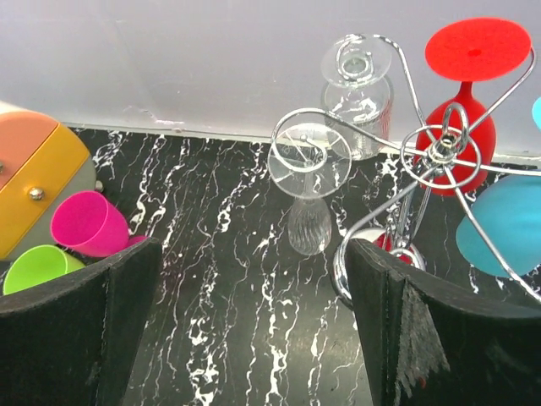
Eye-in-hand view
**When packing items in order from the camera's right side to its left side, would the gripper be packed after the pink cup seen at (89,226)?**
no

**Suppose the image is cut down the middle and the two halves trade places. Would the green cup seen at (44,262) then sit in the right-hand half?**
yes

